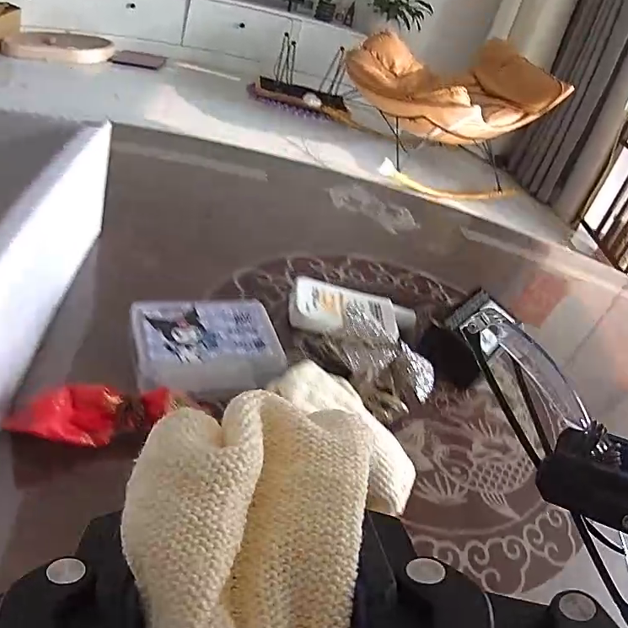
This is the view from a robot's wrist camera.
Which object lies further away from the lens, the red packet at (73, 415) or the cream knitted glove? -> red packet
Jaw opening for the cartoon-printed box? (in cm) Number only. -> 6.3
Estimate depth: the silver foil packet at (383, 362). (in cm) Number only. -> 31.1
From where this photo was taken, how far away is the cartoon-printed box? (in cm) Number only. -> 30.7
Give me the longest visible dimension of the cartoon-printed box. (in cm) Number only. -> 9.1
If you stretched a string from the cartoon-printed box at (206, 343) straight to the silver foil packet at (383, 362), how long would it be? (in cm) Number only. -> 10.9
